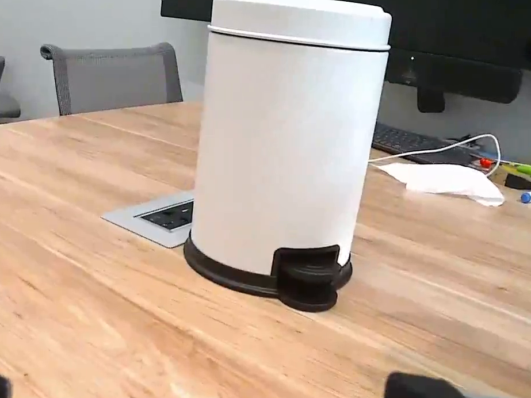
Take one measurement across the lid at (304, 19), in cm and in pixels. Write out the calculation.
Real size ≈ 15.3 cm
Edges: (212, 10), (389, 29)
Size in the image = √((389 - 212)² + (29 - 10)²) = 178 px
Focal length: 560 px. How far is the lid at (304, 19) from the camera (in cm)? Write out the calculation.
Depth = focal length · real size / size in the image = 560 · 15.3 / 178 = 48.1 cm
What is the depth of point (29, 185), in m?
0.766
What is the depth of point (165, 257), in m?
0.593
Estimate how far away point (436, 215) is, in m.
0.804
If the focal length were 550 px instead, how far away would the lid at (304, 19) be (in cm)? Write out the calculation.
Depth = focal length · real size / size in the image = 550 · 15.3 / 178 = 47.3 cm
